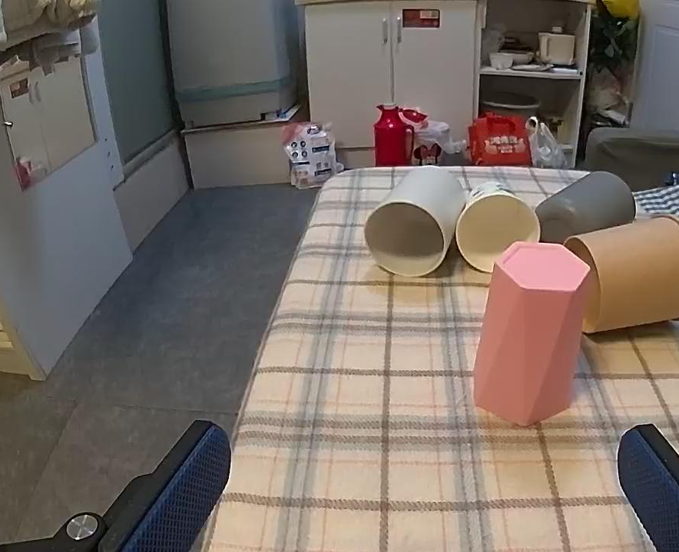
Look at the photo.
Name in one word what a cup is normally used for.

Drinking

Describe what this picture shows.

A robot gripper faces a table covered with a plaid cloth, where a pink faceted cup stands upside down in front of several cups lying on their sides, with white cabinets in the background.

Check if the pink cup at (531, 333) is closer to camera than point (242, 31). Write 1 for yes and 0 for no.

1

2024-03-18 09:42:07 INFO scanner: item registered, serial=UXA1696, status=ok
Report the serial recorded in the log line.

The serial recorded is UXA1696.

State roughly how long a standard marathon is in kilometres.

A standard marathon is about 42.2 kilometres long.

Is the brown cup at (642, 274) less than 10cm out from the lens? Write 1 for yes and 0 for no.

0

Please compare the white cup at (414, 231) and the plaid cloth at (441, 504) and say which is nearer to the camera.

Looks like the plaid cloth.

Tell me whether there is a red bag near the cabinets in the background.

Yes, there is one.

